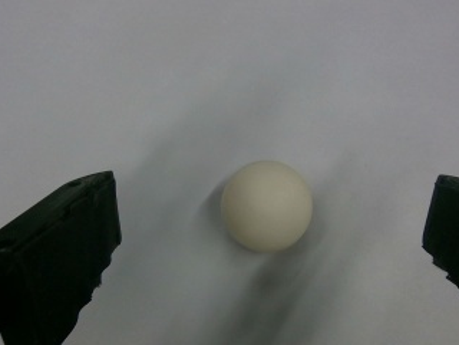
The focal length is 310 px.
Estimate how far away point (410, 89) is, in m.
0.179
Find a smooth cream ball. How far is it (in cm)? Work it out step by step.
Pixel: (266, 197)
Edge pixels: (221, 206), (311, 206)
Size in the image = 311 - 221 = 90 px
True size ≈ 3.8 cm
Distance from the camera = focal length * true size / size in the image = 310 * 3.8 / 90 = 13.1 cm
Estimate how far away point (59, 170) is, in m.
0.169
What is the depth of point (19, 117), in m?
0.182
